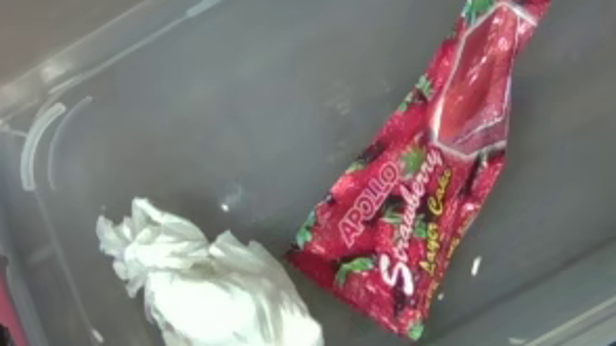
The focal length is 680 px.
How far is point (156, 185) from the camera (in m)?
0.273
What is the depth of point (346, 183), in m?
0.250
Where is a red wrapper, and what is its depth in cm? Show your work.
Location: (384, 227)
Endpoints: (391, 120), (500, 173)
Span in pixels = sqrt((500 - 391)^2 + (173 - 120)^2) = 121 px
Actual span ≈ 4.4 cm
Distance from the camera = focal length * actual span / span in pixels = 680 * 4.4 / 121 = 24.7 cm
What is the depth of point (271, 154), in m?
0.269
